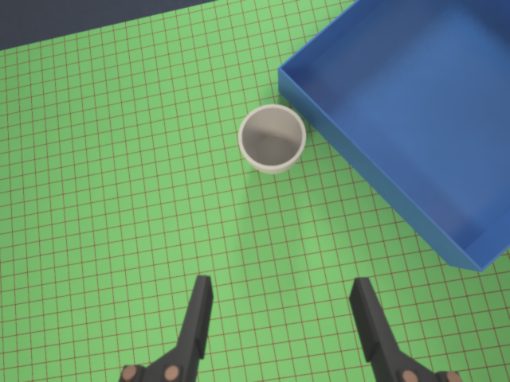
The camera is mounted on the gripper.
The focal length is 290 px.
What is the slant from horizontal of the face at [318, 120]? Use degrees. 90
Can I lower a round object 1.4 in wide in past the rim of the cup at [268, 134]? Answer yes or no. yes
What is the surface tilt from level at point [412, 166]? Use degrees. 0
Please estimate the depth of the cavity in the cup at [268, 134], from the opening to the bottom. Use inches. 2.4
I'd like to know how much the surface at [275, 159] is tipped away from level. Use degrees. 0
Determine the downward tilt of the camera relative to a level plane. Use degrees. 80
